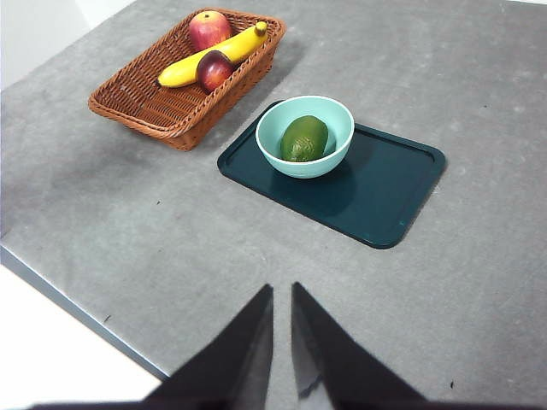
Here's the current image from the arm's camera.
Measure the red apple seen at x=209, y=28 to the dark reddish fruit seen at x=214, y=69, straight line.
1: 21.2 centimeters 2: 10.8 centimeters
2
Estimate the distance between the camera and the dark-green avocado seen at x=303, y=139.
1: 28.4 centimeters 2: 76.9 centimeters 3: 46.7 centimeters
3
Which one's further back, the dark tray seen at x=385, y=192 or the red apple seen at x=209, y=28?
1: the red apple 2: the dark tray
1
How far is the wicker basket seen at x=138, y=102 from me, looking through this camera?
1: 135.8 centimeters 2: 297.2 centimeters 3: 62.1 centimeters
3
